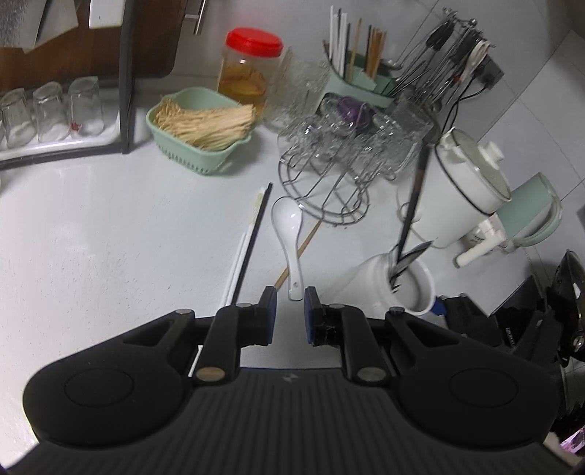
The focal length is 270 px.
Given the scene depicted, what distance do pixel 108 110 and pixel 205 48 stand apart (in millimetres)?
201

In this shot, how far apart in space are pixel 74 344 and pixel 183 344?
0.24 metres

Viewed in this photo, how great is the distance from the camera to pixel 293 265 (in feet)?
1.16

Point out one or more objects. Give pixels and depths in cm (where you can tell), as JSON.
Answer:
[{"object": "mint kettle", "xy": [529, 216]}, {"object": "white cooker", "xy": [464, 193], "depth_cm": 38.5}, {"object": "red-lidded jar", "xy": [248, 69], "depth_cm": 36.8}, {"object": "black metal shelf", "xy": [126, 76], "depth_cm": 24.5}, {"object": "green chopstick holder", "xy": [361, 82], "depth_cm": 45.7}, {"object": "white ceramic spoon", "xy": [288, 234], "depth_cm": 38.0}]

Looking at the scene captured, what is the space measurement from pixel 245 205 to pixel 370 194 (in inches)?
9.71

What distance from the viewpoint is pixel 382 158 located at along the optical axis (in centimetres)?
43.6

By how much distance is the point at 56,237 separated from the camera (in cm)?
24.2

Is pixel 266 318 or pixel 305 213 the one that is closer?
pixel 266 318

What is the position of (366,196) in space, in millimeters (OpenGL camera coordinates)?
(136, 61, -490)

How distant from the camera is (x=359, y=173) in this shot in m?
0.46

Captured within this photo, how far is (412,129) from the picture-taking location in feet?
1.46

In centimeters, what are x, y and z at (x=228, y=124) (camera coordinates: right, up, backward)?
(-8.4, 14.0, -34.0)

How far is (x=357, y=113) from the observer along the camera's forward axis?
378mm

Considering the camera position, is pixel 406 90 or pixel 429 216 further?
pixel 406 90

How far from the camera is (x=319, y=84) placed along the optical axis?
417 mm

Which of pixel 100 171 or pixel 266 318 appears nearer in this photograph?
pixel 266 318

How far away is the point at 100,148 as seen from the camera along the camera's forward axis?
1.037ft

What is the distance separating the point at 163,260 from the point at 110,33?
32.2cm
